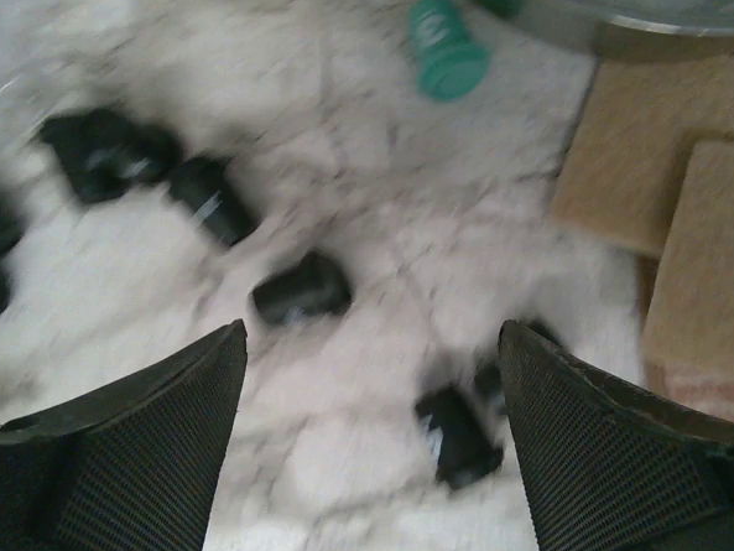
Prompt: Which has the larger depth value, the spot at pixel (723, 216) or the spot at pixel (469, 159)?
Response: the spot at pixel (469, 159)

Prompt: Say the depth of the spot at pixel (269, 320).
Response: approx. 24 cm

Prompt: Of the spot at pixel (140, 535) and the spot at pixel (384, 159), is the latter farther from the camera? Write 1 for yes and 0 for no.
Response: 1

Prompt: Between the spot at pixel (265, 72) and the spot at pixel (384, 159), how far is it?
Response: approx. 8 cm

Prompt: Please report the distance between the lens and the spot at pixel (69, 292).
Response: approx. 27 cm

